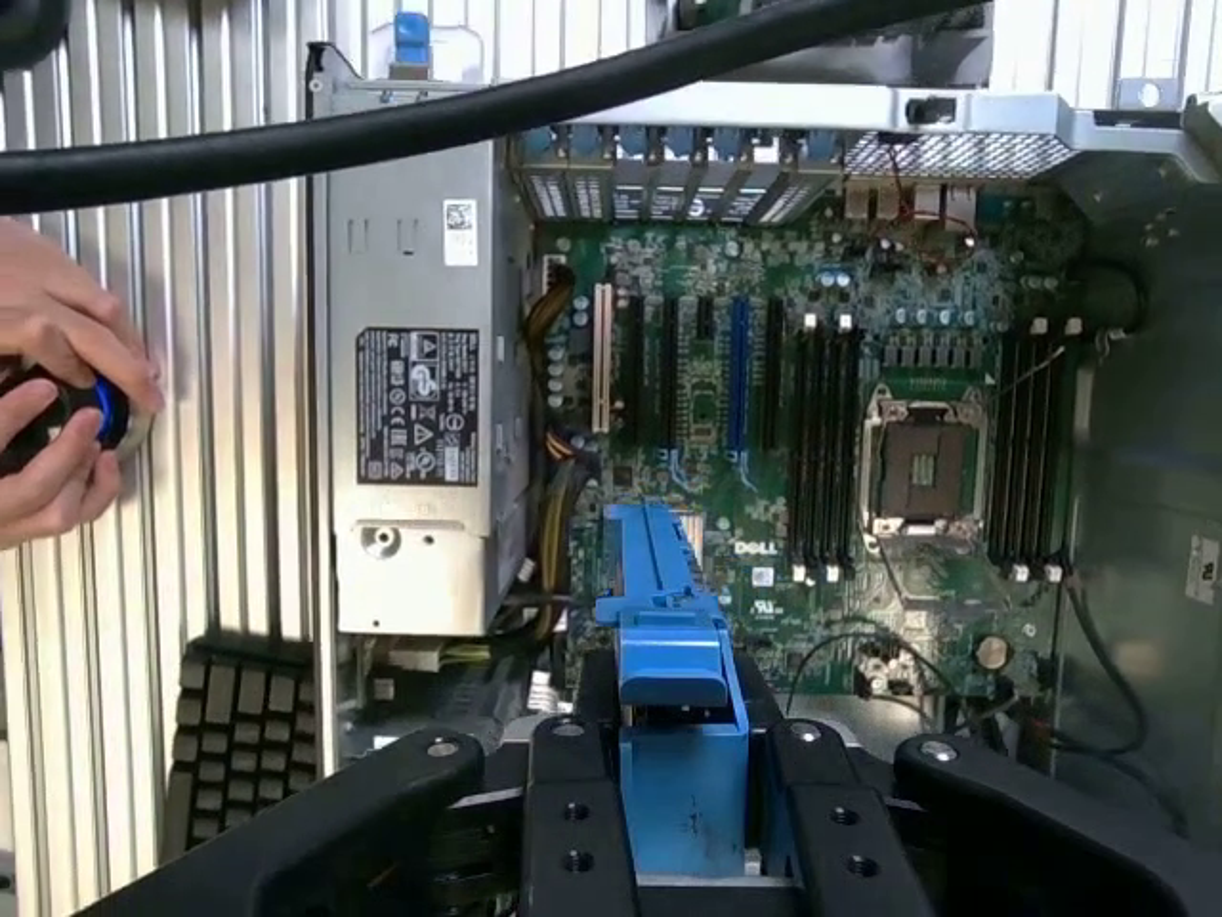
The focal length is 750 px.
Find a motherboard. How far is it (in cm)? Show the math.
Position in the image: (837, 386)
Edges: (566, 433), (1068, 442)
Size in the image = √((1068 - 566)² + (442 - 433)²) = 502 px
Physical size ≈ 30.8 cm
Depth = focal length × physical size / size in the image = 750 × 30.8 / 502 = 46.0 cm
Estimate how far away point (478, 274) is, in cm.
30.3
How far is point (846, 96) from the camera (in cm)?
29.3
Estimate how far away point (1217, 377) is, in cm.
34.6
